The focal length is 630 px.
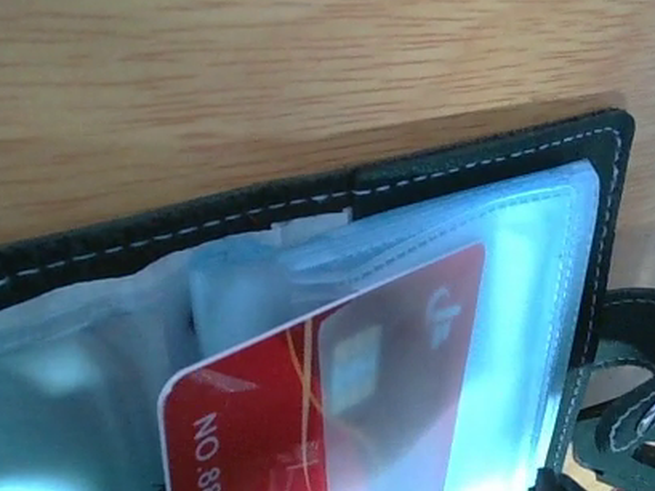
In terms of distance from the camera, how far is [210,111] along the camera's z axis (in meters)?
0.075

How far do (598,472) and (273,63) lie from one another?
0.127m

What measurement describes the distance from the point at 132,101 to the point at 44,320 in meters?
0.027

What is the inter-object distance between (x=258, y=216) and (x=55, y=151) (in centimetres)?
2.4

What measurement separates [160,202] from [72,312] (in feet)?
0.054

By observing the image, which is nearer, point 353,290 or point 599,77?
point 353,290

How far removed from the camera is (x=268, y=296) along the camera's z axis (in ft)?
0.251

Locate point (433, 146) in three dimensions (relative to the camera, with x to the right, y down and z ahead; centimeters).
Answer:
(1.6, -1.5, 9.3)

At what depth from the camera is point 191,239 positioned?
0.257 ft

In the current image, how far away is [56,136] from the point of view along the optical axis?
0.069 meters

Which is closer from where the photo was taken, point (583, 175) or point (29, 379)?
point (29, 379)

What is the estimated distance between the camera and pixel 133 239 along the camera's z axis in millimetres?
75

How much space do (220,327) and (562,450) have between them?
9.3cm

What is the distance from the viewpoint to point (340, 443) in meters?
0.086

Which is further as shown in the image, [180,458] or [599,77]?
[599,77]

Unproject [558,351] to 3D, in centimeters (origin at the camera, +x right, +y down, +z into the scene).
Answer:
(4.3, 2.0, 11.4)

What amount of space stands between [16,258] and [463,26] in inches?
2.51

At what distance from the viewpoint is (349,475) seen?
3.54 inches

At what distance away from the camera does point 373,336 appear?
0.273 feet

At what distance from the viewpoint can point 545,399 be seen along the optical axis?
0.387ft

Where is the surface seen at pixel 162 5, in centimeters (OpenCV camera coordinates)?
(-1.7, -2.5, 6.9)
